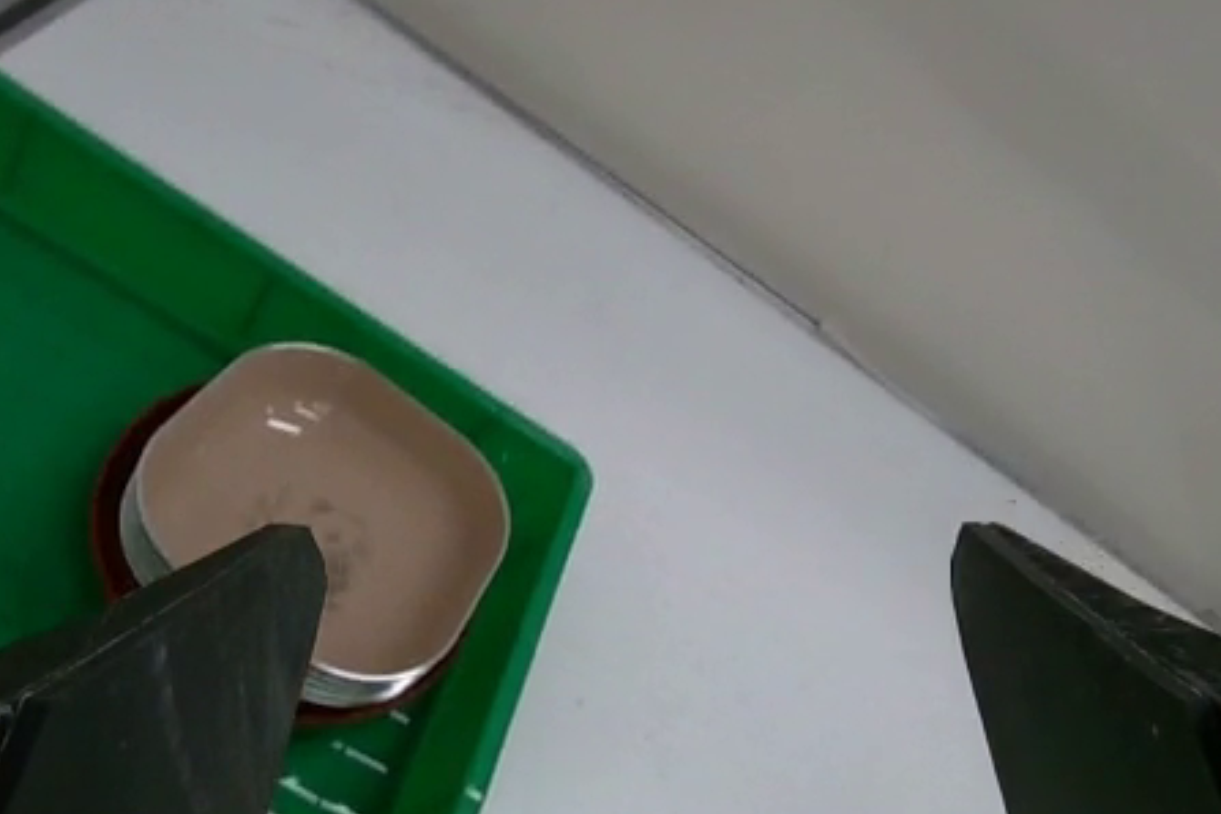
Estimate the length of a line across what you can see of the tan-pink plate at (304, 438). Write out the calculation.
Actual size: about 14.6 cm
Edge pixels: (174, 415), (463, 622)
Size in the image = sqrt((463 - 174)^2 + (622 - 415)^2) = 355 px
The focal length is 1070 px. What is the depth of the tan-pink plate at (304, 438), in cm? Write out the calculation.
Depth = focal length * actual size / size in the image = 1070 * 14.6 / 355 = 44.0 cm
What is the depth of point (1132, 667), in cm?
9.4
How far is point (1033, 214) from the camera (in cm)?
82.6
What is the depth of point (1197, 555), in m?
1.035
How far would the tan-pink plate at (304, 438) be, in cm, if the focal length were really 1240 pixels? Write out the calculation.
Depth = focal length * actual size / size in the image = 1240 * 14.6 / 355 = 51.0 cm
